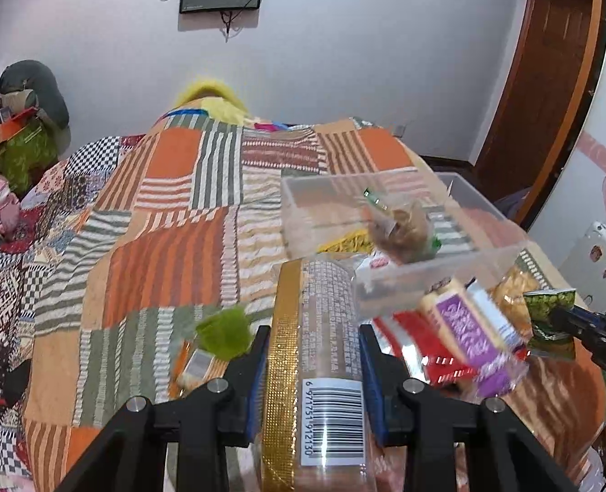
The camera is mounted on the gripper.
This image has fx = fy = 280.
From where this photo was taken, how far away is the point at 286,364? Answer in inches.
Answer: 3.7
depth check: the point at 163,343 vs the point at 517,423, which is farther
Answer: point at 163,343
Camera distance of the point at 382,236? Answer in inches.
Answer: 12.6
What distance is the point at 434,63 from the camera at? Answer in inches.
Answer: 56.3
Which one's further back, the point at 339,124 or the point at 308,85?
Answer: point at 308,85
